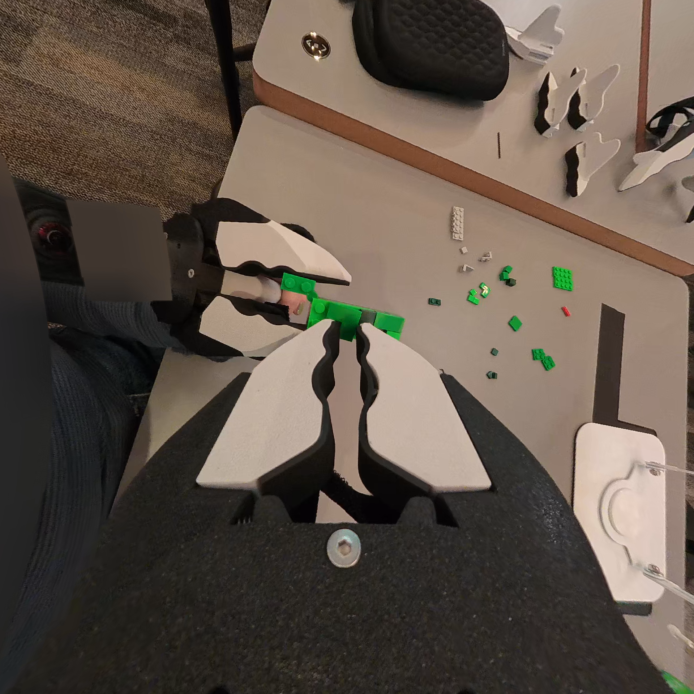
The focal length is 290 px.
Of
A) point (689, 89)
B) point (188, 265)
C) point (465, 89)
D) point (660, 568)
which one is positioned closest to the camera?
point (188, 265)

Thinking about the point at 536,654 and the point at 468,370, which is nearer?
the point at 536,654

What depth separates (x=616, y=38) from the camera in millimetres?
497

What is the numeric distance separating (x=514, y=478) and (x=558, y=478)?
442 mm

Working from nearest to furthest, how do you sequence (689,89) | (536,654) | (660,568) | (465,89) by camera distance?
(536,654)
(465,89)
(660,568)
(689,89)

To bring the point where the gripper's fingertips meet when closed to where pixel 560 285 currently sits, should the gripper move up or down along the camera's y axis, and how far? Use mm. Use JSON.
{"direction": "up", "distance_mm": 82}

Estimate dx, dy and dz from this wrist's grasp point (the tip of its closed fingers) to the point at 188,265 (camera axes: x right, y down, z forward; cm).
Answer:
(-10.0, -4.2, 4.0)

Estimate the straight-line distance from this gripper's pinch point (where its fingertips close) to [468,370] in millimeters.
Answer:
293

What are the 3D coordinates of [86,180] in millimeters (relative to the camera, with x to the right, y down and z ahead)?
(-812, -518, 907)

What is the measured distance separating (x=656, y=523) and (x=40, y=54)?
6.223 ft

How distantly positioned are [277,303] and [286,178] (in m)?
0.222

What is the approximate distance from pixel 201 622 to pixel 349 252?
36.0 centimetres

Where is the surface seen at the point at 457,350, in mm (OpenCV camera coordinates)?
(146, 4, 385)

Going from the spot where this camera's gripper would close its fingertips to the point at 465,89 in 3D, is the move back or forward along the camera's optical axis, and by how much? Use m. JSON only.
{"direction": "forward", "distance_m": 0.222}

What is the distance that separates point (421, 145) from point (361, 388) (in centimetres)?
38.9

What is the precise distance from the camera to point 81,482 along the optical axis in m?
0.236

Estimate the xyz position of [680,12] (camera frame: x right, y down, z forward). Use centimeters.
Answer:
(63.3, -63.6, 55.3)

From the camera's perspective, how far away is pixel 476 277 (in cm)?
40.5

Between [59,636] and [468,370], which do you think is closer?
[59,636]

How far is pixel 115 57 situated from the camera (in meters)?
0.971

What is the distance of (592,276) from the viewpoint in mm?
456

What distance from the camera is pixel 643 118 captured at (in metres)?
0.487

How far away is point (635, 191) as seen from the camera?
45.9 centimetres

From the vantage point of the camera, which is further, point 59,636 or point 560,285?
point 560,285

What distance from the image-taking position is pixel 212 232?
0.179 meters

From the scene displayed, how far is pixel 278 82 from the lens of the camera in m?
0.336

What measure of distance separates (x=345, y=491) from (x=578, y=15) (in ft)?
2.711
